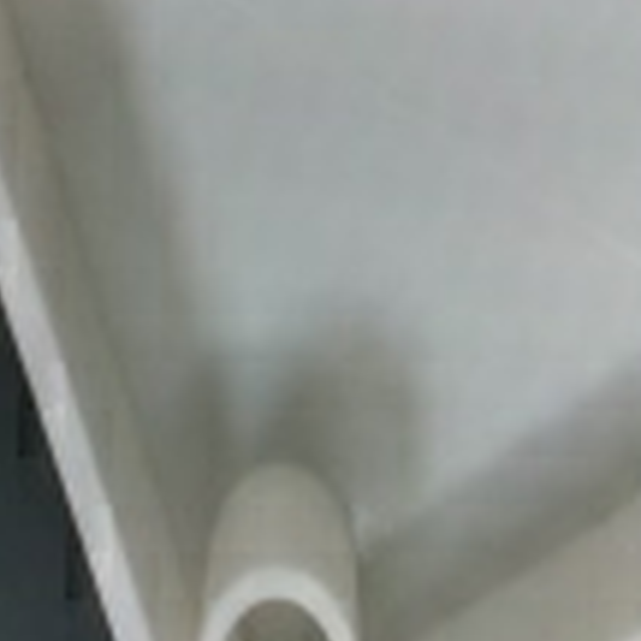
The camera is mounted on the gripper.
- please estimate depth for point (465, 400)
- 19.6 cm
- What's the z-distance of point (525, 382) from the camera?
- 19.6 cm
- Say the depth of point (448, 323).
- 19.3 cm
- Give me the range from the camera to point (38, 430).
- 19.8 cm
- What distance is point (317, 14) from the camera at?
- 18.1 cm
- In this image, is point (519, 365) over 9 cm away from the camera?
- yes
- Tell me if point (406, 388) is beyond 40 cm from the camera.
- no
